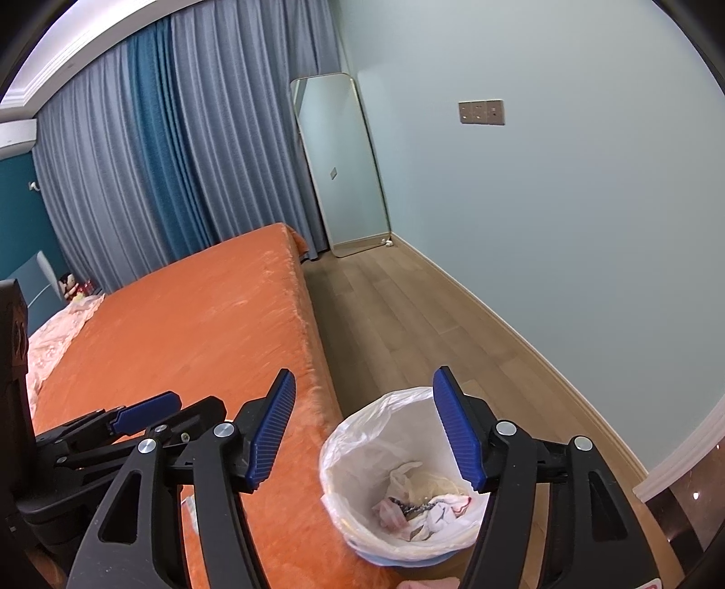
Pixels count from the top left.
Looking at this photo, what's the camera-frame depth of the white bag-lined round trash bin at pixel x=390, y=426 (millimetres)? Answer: 416 millimetres
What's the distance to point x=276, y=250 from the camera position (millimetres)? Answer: 1160 millimetres
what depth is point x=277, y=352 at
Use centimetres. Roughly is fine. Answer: 61 centimetres
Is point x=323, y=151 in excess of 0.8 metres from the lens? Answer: yes
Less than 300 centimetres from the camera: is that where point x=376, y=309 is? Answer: yes
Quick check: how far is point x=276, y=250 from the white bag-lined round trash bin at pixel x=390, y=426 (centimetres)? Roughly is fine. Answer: 95 centimetres
